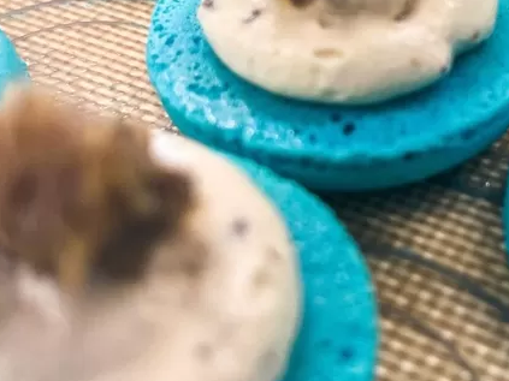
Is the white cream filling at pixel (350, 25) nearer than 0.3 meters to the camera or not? yes
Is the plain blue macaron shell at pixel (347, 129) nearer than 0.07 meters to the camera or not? no
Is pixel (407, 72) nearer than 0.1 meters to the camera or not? no
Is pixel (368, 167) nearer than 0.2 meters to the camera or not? yes
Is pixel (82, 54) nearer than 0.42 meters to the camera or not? yes
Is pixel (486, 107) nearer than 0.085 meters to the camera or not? no
